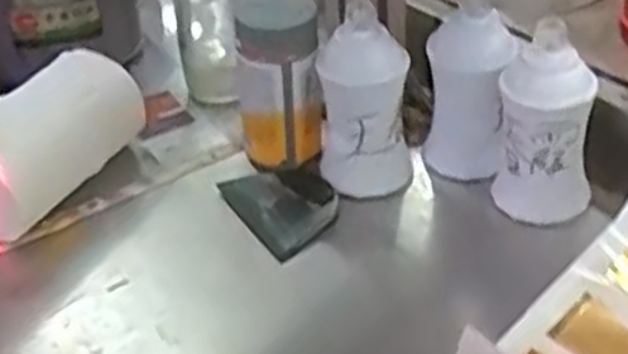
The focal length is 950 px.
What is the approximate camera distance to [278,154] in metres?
0.62

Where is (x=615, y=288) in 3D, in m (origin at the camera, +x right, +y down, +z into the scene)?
(0.136, 0.051, 0.423)

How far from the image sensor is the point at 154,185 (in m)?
0.63

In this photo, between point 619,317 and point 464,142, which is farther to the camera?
point 464,142

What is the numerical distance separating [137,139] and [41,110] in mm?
79

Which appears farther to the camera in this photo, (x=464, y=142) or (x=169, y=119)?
(x=169, y=119)

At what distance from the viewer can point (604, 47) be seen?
67.2cm

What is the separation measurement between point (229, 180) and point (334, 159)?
3.08 inches

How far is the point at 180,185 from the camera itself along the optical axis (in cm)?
62.6

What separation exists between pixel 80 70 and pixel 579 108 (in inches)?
12.37

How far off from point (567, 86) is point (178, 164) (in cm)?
26.4

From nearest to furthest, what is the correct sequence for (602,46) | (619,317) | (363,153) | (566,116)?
(619,317), (566,116), (363,153), (602,46)

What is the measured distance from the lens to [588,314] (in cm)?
41.7

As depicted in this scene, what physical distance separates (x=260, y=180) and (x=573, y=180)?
0.640 feet

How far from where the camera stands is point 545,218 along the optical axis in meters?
0.57

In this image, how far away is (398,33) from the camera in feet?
2.17

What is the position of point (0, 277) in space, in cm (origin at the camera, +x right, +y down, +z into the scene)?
(-18.3, 5.9, 57.5)

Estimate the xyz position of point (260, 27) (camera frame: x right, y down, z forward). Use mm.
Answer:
(-33, -93, 594)

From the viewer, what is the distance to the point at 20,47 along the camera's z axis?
0.72 m

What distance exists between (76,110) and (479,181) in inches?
10.31

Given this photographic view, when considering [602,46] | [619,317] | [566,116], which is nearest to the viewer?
[619,317]

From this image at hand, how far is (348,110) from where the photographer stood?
0.58 metres

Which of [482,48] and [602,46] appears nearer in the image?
[482,48]
